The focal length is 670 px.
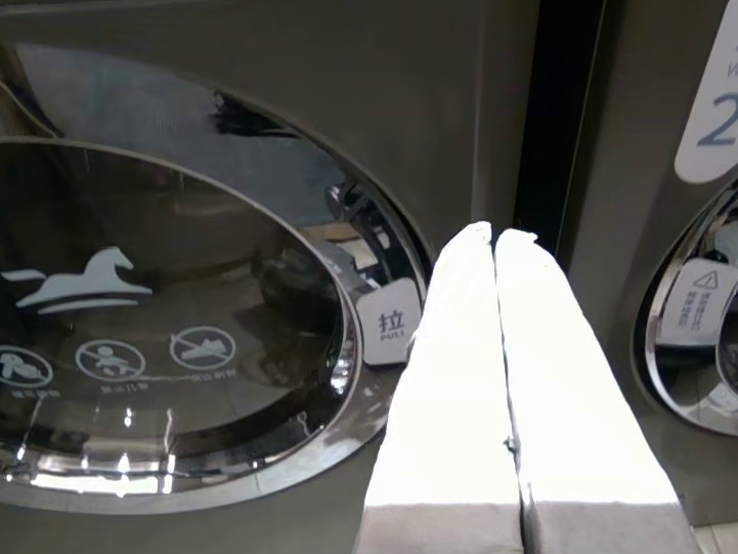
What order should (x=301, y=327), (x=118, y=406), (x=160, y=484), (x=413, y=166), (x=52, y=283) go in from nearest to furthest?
(x=413, y=166), (x=52, y=283), (x=301, y=327), (x=118, y=406), (x=160, y=484)

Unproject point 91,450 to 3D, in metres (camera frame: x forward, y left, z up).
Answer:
(0.658, 0.262, -0.165)

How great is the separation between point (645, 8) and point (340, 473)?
0.561m

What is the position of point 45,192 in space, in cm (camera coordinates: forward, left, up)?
(45.6, 20.8, 5.5)

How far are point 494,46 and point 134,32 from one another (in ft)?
0.647

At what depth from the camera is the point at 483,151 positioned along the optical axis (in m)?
0.450

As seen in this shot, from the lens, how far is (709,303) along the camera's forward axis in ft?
1.818

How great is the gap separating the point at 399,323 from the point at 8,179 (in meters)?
0.295

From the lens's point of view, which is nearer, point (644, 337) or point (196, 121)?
point (196, 121)

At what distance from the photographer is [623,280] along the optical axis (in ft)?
1.781

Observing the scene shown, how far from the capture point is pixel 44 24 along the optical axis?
13.80 inches

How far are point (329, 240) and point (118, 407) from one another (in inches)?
10.87

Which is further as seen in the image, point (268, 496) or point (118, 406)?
point (268, 496)

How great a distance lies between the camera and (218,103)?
398mm

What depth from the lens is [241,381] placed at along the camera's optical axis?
24.35 inches

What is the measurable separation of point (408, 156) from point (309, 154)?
0.210 feet

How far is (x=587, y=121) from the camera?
47.2 centimetres

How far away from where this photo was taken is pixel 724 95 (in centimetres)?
40.8

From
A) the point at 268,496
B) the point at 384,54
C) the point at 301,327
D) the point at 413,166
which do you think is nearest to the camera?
the point at 384,54

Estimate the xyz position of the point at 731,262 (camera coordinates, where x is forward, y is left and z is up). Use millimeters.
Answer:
(524, -297, 12)

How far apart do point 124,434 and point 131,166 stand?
0.313 meters

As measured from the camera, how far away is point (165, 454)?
2.204ft

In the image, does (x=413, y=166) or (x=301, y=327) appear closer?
(x=413, y=166)
